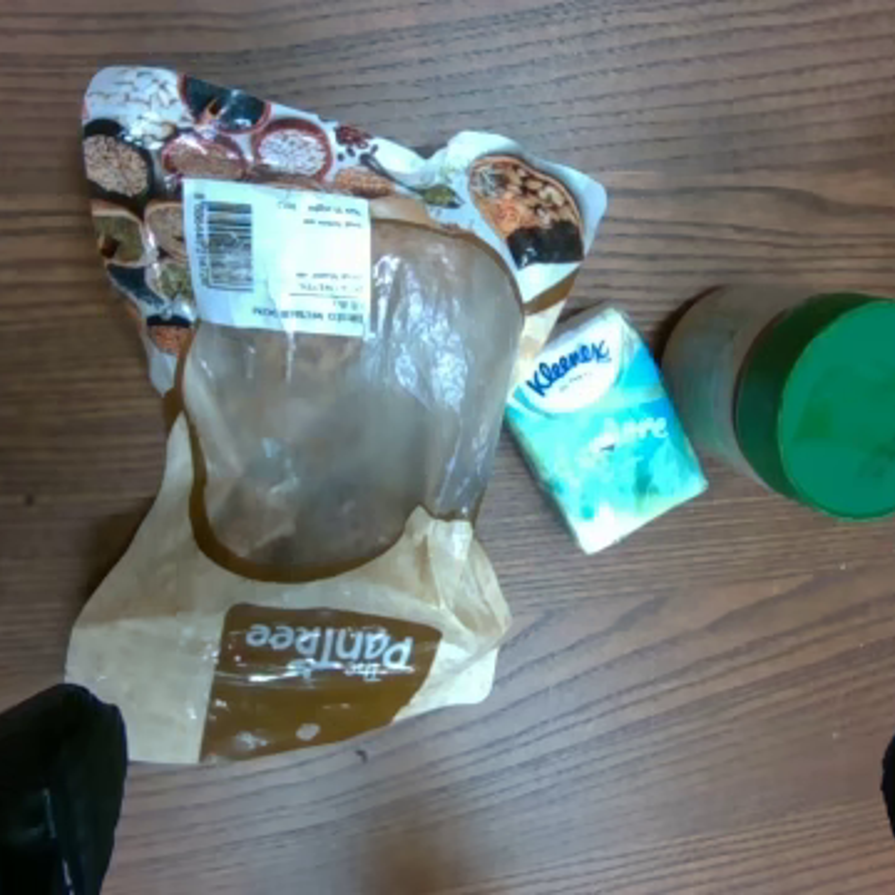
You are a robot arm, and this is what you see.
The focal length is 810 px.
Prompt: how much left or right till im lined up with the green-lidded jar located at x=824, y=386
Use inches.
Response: 3.7 inches to the right

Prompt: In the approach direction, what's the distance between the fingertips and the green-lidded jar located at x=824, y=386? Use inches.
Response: 5.7 inches

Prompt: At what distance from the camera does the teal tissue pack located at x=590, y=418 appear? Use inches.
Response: 10.8 inches

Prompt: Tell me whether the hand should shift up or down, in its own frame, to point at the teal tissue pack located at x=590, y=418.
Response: Down

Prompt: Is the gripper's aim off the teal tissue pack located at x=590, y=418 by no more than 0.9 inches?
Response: Nope

